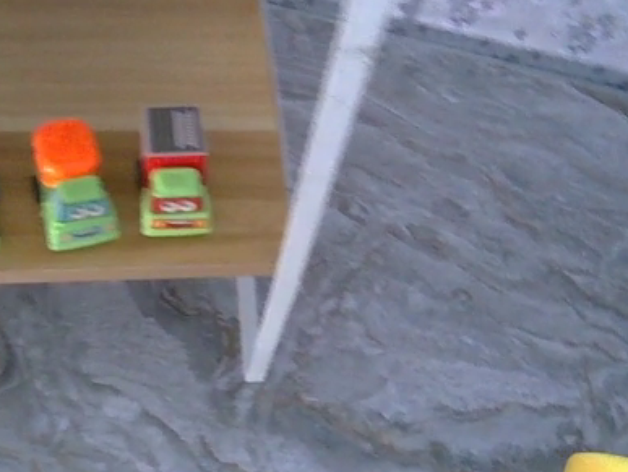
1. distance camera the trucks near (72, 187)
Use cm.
25.3 cm
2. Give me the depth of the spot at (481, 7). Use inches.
24.7 in
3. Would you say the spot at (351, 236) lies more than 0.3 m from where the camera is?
yes
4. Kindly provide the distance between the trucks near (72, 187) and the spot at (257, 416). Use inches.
8.6 in
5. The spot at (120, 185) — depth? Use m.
0.291 m
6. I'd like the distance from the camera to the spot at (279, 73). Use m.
0.577 m
